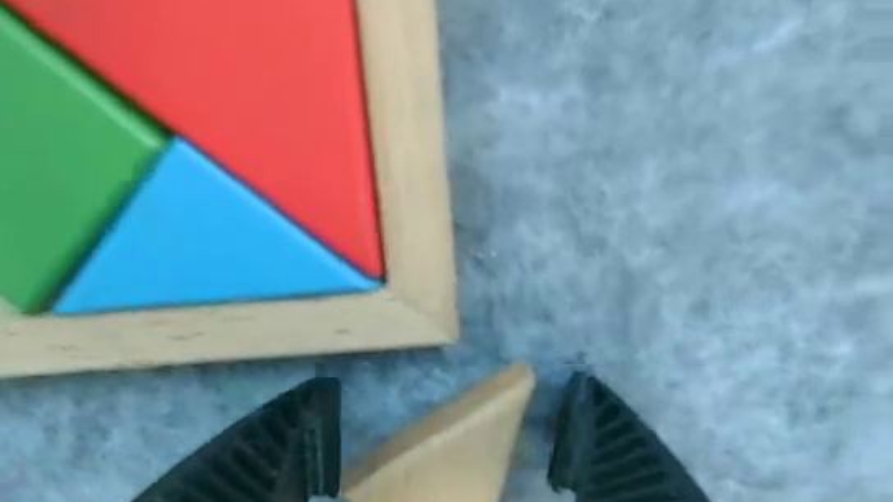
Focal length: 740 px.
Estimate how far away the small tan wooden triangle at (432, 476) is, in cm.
11.4
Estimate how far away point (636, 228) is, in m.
0.105
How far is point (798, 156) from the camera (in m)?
0.100
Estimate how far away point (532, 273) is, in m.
0.109
